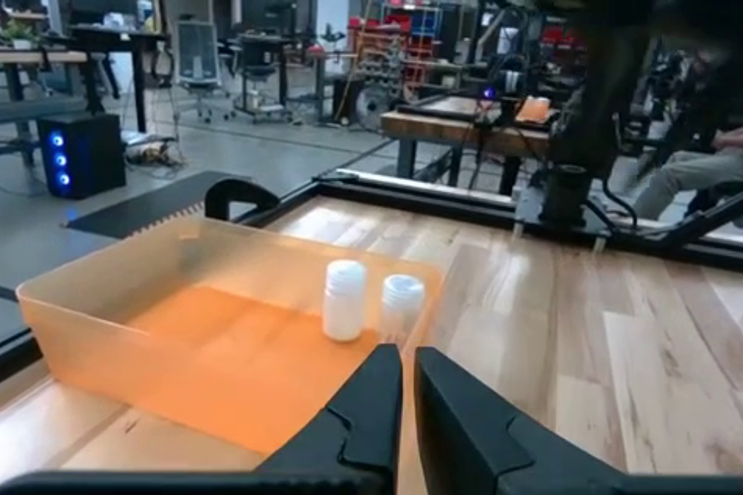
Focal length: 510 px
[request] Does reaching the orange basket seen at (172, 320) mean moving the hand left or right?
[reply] Left
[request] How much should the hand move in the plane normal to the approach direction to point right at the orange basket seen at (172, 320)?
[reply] 17.8 centimetres to the left, 12.2 centimetres down
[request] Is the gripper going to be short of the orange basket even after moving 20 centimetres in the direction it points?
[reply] Yep
